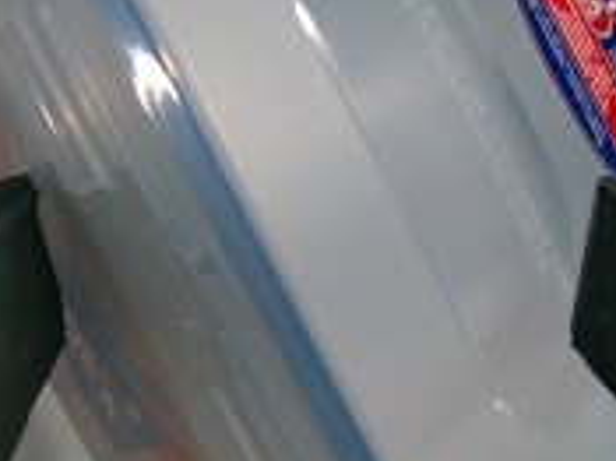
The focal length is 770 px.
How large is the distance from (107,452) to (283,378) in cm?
5.4

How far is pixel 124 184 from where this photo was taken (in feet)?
0.268

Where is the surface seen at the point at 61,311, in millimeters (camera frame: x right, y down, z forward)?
(-32, 10, 96)

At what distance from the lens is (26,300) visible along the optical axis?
0.085 m

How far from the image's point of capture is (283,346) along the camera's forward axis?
8.0 centimetres

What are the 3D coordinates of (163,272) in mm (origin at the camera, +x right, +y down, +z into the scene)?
(-16, 5, 83)

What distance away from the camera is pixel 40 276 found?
90 millimetres

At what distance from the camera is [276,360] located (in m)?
0.080

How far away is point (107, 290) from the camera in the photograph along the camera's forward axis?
0.087 meters

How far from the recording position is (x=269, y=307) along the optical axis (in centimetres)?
8.0

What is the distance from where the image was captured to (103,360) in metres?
0.097

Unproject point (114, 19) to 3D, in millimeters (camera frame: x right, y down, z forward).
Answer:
(-20, -22, 78)

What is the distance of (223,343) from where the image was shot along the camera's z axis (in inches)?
3.23
